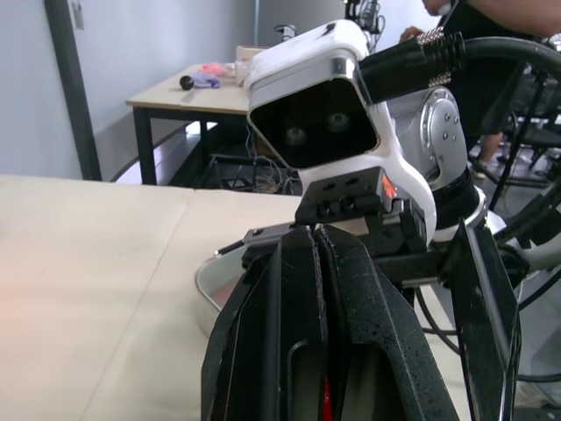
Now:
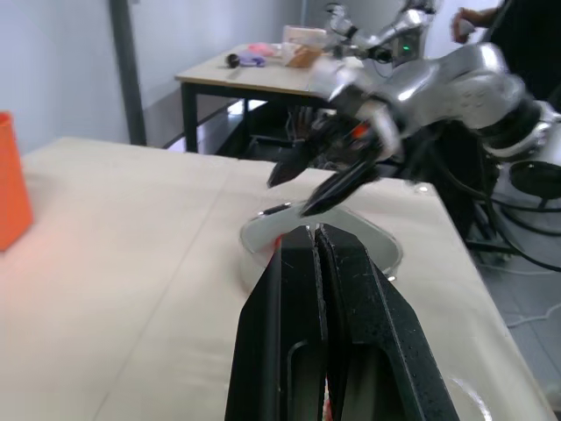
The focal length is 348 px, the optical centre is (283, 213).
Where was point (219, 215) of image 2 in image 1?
[175, 253]
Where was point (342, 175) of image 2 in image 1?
moved
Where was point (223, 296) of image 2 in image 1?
[180, 346]
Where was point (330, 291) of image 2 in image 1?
on the gripper
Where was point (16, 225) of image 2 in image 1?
out of view
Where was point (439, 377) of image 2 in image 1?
on the gripper
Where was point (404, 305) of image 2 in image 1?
on the gripper
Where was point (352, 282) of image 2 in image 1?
on the gripper
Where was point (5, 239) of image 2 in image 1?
out of view
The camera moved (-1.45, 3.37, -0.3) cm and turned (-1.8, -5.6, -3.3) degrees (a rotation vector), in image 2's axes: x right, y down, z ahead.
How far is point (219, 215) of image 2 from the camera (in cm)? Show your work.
In image 1: (175, 253)
Lens distortion: small
Corrected for the turn = (175, 253) rotated by (1.8, 5.6, 3.3) degrees = (210, 236)
Shift in y = 236 − 215 = 21 px
Pixels from centre = 236 − 213 = 23 px
Depth = (focal length × move down − pixels from centre × move ahead) / shift = (348 × 3.37 − 23 × (-0.3)) / 21 = (1172.76 − (-6.9)) / 21 = 1179.66 / 21 = 56.2 cm
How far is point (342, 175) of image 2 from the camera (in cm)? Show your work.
In image 1: it moved, so can't triangulate
Depth ≈ 31.6 cm
